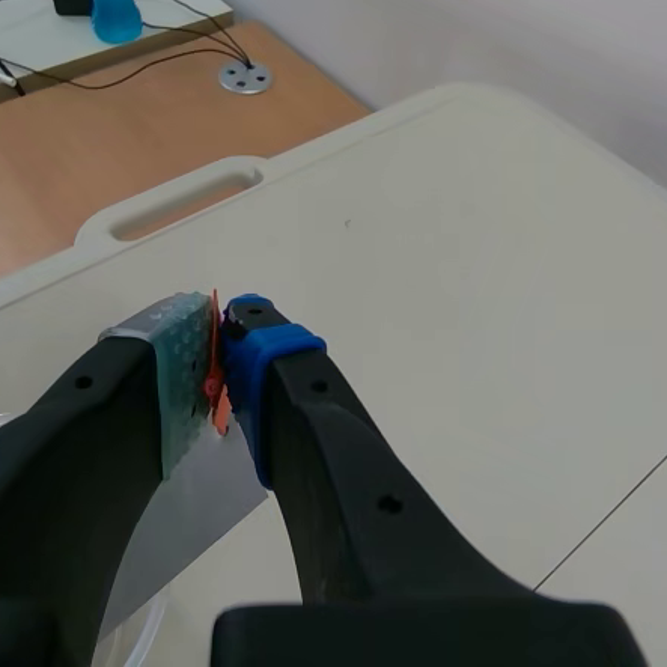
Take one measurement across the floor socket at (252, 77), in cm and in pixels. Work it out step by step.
Physical size: about 7.1 cm
Edges: (219, 77), (271, 77)
Size in pixels = 271 - 219 = 52 px
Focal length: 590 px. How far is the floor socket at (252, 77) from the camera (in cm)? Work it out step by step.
Depth = focal length * physical size / size in pixels = 590 * 7.1 / 52 = 80.6 cm
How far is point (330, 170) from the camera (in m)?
0.376
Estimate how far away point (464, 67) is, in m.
0.634
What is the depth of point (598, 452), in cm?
27.3
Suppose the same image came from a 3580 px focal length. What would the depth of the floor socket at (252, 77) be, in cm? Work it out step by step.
Depth = focal length * physical size / size in pixels = 3580 * 7.1 / 52 = 488.8 cm
